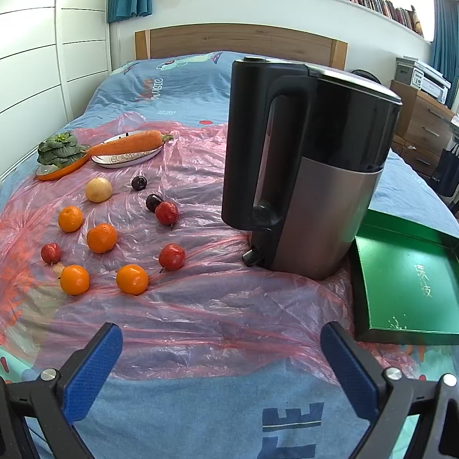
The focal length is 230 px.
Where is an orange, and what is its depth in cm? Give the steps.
Location: (131, 279)
Edge pixels: (132, 264), (132, 295)
Span in the image = 295 − 264 = 31 px
Actual span ≈ 3.6 cm
Depth = focal length × actual span ÷ span in the image = 230 × 3.6 ÷ 31 = 26.7 cm
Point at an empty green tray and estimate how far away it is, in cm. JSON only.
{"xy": [419, 281], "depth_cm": 26.7}
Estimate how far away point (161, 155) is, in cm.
48.2
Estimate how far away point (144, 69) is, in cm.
98.0
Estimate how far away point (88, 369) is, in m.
0.072
